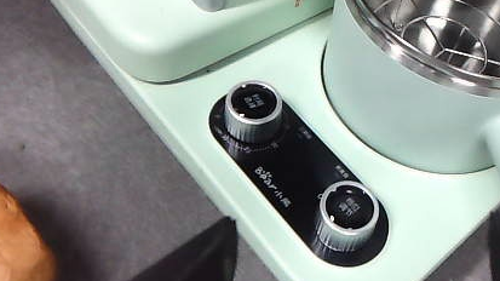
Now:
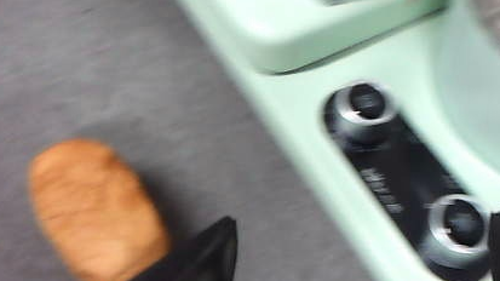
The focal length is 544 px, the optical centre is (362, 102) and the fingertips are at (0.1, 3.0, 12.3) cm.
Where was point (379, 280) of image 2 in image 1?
[276, 273]
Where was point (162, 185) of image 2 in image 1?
[52, 208]
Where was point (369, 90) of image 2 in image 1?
[257, 90]
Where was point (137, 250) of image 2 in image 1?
[22, 273]
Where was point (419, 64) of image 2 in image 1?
[310, 63]
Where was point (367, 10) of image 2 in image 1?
[253, 13]
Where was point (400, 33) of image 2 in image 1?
[290, 34]
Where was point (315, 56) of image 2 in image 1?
[203, 62]
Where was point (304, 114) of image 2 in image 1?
[194, 120]
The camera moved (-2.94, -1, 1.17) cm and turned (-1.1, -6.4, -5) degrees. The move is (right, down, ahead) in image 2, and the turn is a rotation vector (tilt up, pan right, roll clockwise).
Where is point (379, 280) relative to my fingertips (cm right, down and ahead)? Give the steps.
In image 1: (276, 273)
Lens distortion: small
Corrected for the turn = (276, 273) rotated by (1.1, 6.4, 5) degrees = (324, 254)
Shift in x = 324 − 379 = -55 px
Pixels from centre = 324 − 362 = -38 px
Depth = (focal length × move right − pixels from centre × move ahead) / shift = (544 × (-2.94) − (-38) × 1.17) / (-55) = (-1599.36 − (-44.46)) / (-55) = -1554.9 / (-55) = 28.3 cm
Right of the camera = (x − centre x) × depth / focal length = (379 − 362) × 28.3 / 544 = 0.9 cm
Down from the camera = (y − centre y) × depth / focal length = (280 − 102) × 28.3 / 544 = 9.3 cm
From the fingertips = (right, down, depth) − fingertips = (0.9, 9.3, 28.3) − (0.1, 3.0, 12.3) = (0.8, 6.3, 16.0) cm
Between the fingers? no
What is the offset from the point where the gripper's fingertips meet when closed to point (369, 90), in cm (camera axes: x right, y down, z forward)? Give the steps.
In image 1: (257, 90)
Lens distortion: small
Corrected for the turn = (257, 90) rotated by (1.1, 6.4, 5) degrees = (321, 73)
Shift in x = 321 − 369 = -48 px
Pixels from centre = 321 − 362 = -41 px
Depth = (focal length × move right − pixels from centre × move ahead) / shift = (544 × (-2.94) − (-41) × 1.17) / (-48) = (-1599.36 − (-47.97)) / (-48) = -1551.39 / (-48) = 32.3 cm
Right of the camera = (x − centre x) × depth / focal length = (369 − 362) × 32.3 / 544 = 0.4 cm
Down from the camera = (y − centre y) × depth / focal length = (90 − 102) × 32.3 / 544 = -0.7 cm
From the fingertips = (right, down, depth) − fingertips = (0.4, -0.7, 32.3) − (0.1, 3.0, 12.3) = (0.3, -3.7, 20.0) cm
Between the fingers? no
